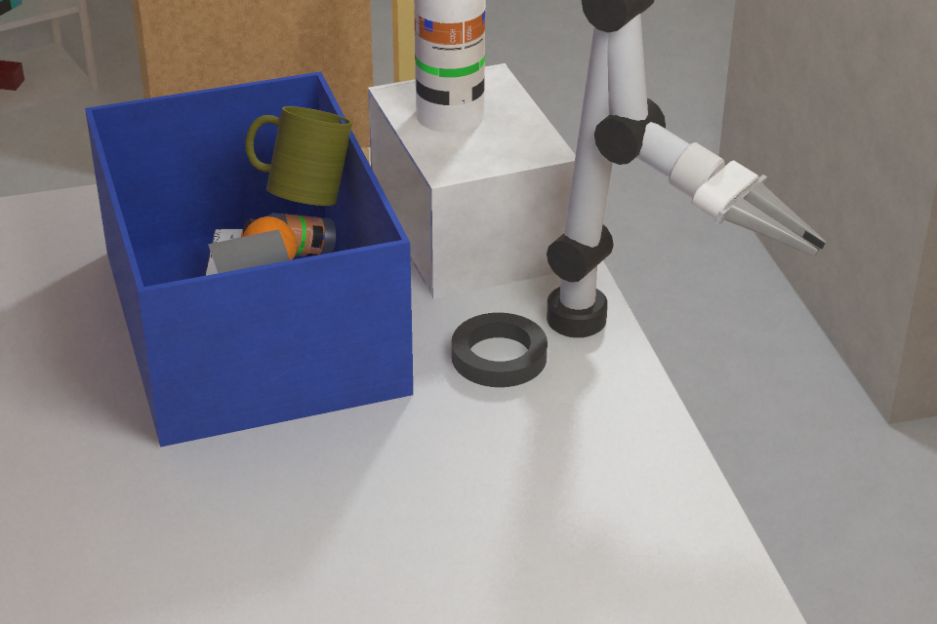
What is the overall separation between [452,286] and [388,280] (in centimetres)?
26.9

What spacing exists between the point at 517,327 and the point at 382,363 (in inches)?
7.84

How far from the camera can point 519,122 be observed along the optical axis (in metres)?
2.207

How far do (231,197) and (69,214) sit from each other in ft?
0.791

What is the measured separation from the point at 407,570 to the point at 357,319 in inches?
11.88

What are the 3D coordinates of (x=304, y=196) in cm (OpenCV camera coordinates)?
(-19.6, -13.8, 206.0)

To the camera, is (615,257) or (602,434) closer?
(602,434)

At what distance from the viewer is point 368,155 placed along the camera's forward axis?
92.44 inches

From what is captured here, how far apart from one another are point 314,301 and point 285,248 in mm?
95

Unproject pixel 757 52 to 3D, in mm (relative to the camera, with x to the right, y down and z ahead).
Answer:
(579, -521, 3452)

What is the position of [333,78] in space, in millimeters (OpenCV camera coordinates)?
(-290, -501, 3694)

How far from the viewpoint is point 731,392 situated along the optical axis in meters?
3.205

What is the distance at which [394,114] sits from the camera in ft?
7.290

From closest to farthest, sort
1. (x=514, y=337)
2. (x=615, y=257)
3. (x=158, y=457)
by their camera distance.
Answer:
(x=158, y=457) → (x=514, y=337) → (x=615, y=257)

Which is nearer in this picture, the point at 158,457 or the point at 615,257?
the point at 158,457

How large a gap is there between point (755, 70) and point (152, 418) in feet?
6.106

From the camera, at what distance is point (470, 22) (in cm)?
210.2

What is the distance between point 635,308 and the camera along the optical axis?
11.188ft

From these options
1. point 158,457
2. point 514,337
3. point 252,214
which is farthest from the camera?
point 252,214

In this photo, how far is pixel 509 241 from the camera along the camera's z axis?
7.123 ft

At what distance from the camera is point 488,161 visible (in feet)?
6.997

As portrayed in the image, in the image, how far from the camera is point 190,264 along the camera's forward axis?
2.237 metres

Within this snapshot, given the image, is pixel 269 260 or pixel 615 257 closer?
pixel 269 260
